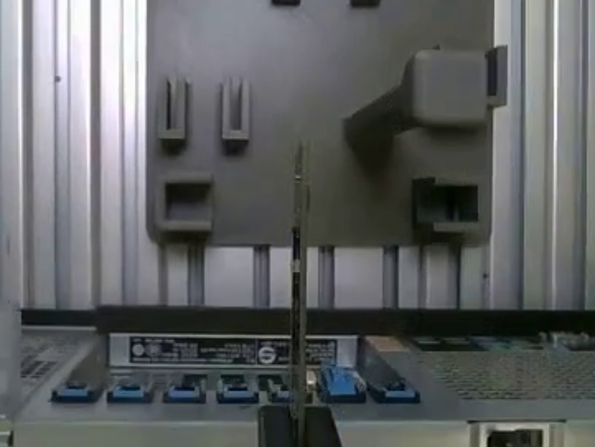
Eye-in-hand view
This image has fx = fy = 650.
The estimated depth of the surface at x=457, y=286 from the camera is 408 millimetres.
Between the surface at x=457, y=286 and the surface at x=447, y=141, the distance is 89 millimetres.
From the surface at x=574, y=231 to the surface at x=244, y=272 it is 207 millimetres.
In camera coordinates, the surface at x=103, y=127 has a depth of 376 millimetres.
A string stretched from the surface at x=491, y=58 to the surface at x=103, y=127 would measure 225 millimetres.
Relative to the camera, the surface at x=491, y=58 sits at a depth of 368 millimetres.
